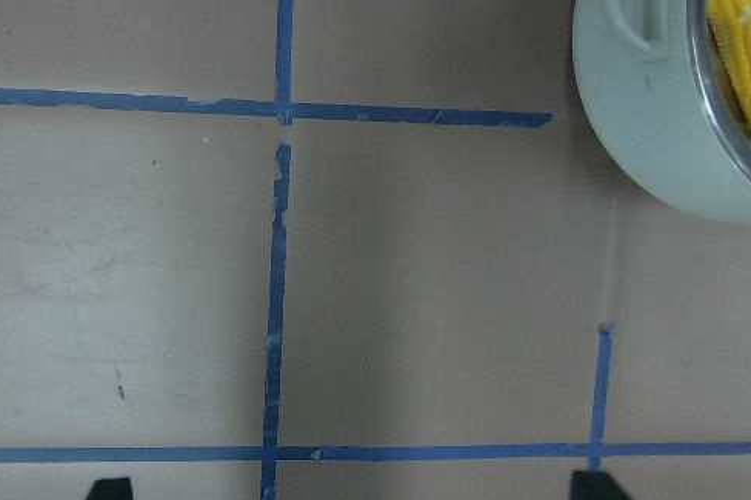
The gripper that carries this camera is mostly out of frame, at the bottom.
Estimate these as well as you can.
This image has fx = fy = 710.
Vertical gripper aim correction toward the corn seen at (733,11) (wrist cam):
Up
the corn seen at (733,11) lateral displacement from the fingertips:
Right 24 cm
the corn seen at (733,11) depth along approach from the gripper tips:
27 cm
